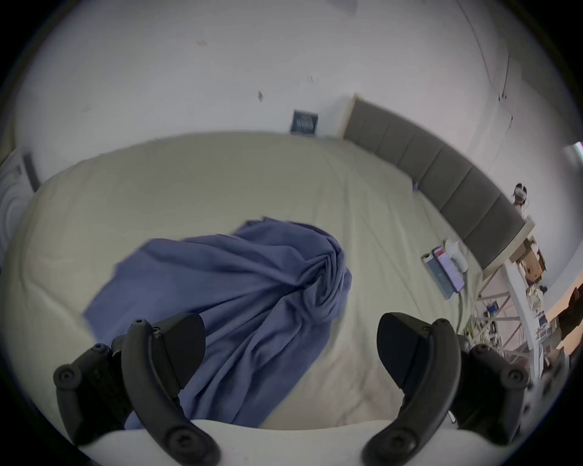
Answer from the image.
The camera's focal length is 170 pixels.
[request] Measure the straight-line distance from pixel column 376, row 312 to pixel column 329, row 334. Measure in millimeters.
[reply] Close to 100 mm.
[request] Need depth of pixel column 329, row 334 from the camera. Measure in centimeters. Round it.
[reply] It's 21 cm away.
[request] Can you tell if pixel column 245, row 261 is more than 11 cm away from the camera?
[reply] yep
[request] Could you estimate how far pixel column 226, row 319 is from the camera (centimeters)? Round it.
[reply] It's about 20 cm away.
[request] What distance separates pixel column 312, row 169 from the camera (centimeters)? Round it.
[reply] That's 59 cm.
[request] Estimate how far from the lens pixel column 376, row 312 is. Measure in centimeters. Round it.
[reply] Its depth is about 25 cm.
